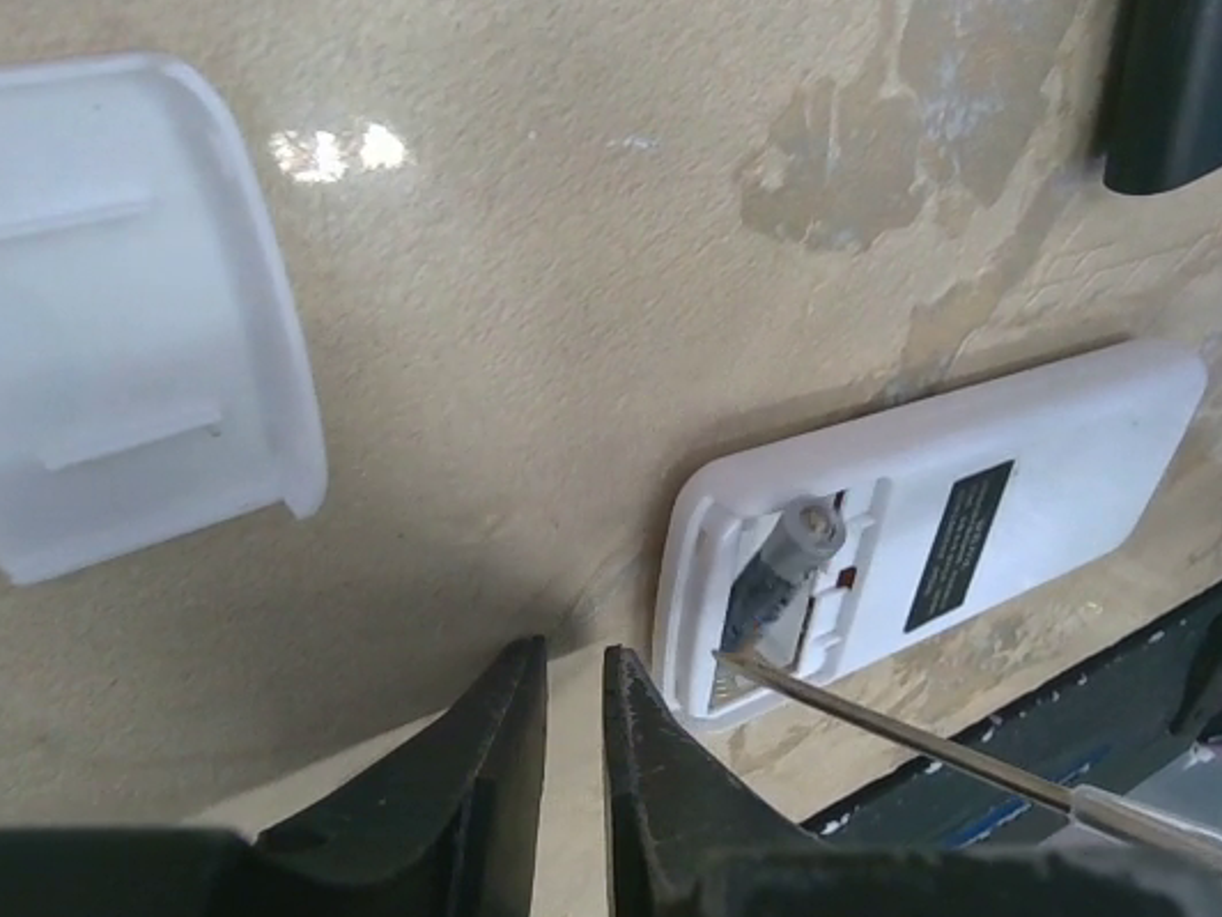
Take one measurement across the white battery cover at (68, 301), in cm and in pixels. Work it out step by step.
Physical span ≈ 4.8 cm
Edge pixels: (12, 70), (130, 550)
Span in the image = √((130 − 12)² + (550 − 70)²) = 494 px
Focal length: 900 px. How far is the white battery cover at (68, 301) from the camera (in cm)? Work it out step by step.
Depth = focal length × physical span / span in the image = 900 × 4.8 / 494 = 8.7 cm
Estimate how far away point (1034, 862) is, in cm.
3.3
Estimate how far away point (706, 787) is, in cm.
8.7
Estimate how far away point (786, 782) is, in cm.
23.2
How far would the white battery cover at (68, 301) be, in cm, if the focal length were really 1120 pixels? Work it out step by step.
Depth = focal length × physical span / span in the image = 1120 × 4.8 / 494 = 10.9 cm
